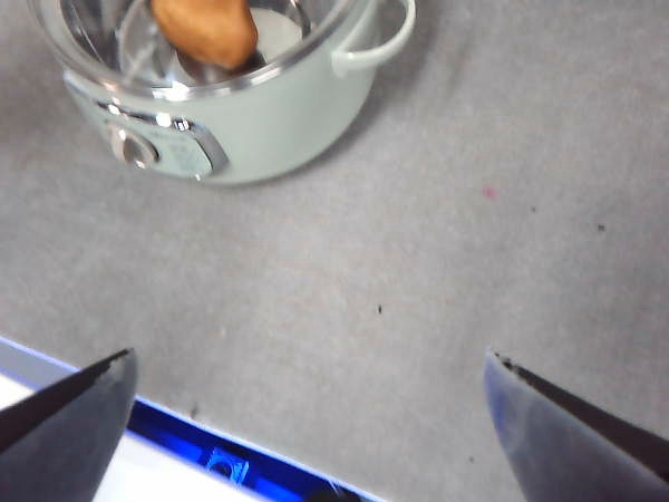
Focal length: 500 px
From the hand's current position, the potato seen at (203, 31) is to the left.
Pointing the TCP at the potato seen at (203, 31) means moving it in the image up.
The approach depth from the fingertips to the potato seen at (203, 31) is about 11.1 inches.
